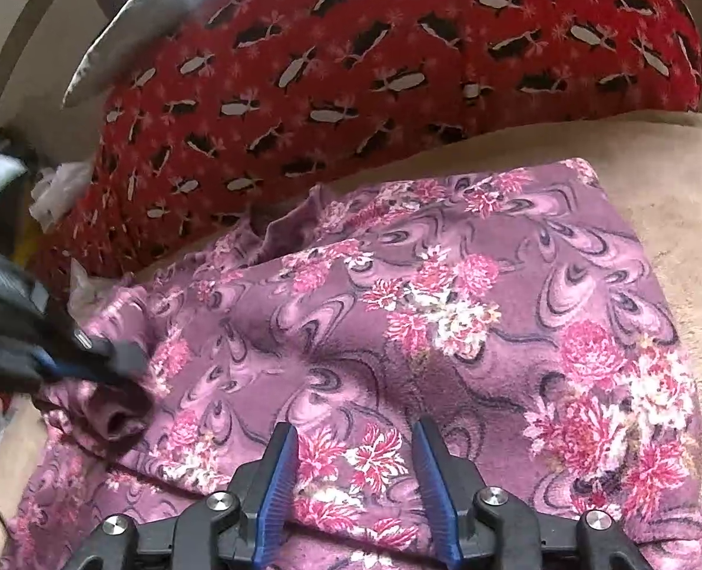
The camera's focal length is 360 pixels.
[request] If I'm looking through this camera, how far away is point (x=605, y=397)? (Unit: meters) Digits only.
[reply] 0.080
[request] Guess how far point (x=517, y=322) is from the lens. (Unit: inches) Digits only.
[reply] 4.4
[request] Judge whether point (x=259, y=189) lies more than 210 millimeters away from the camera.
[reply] Yep
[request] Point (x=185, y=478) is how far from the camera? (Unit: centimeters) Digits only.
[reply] 12.3
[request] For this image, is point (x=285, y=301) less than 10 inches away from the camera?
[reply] Yep
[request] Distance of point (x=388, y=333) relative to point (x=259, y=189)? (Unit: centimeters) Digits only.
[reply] 34.2
